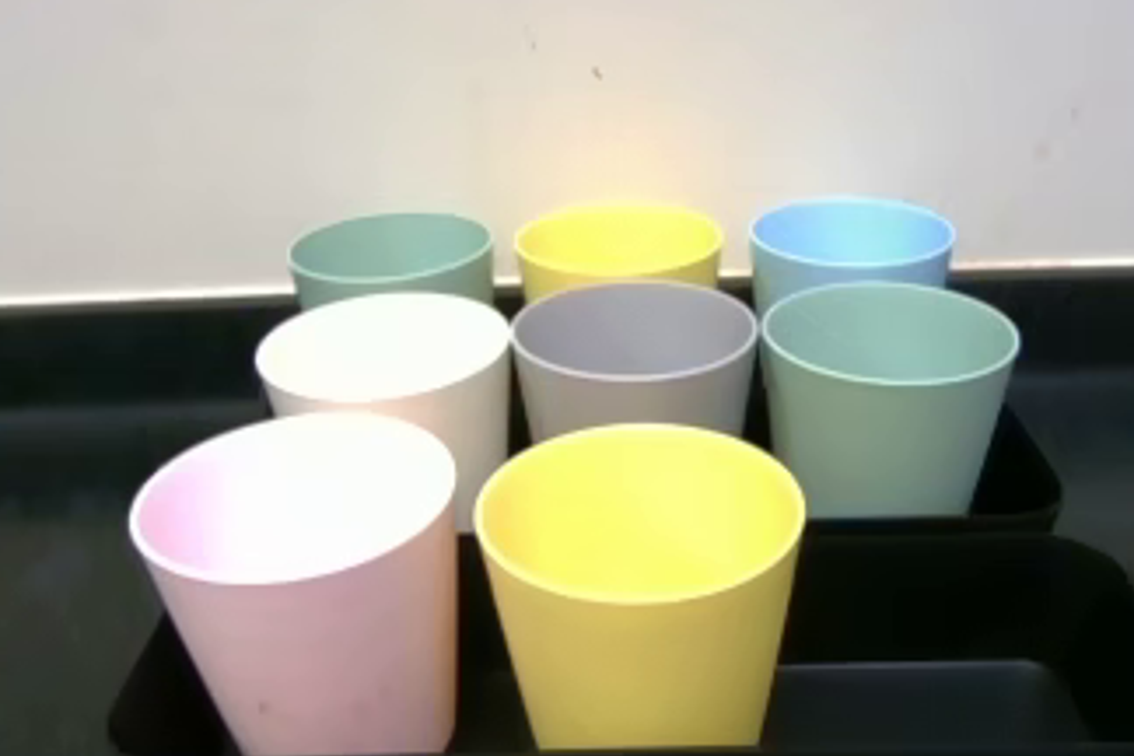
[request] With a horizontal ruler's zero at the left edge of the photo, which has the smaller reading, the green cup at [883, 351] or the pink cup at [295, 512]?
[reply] The pink cup
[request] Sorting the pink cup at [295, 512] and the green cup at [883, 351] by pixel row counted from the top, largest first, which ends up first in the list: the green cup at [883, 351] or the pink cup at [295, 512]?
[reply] The pink cup
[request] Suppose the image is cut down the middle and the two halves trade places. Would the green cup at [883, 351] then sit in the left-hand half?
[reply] Yes
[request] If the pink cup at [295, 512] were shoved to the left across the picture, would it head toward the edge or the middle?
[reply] The edge
